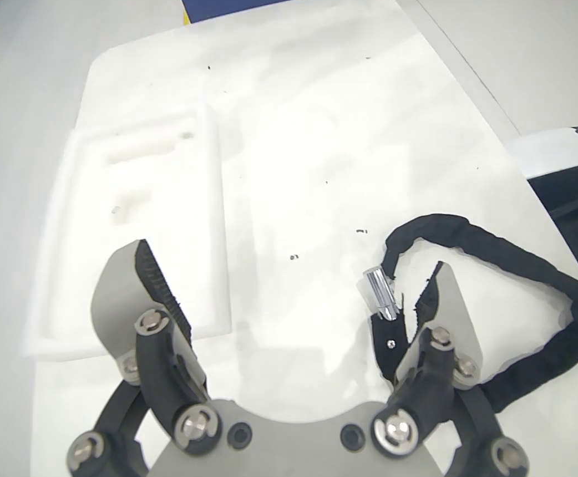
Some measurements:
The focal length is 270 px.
the spot at pixel (438, 25) or the spot at pixel (193, 254) in front: the spot at pixel (193, 254)
the spot at pixel (29, 65) distance from lens: 1688 mm
camera range to the spot at pixel (148, 223): 302 mm
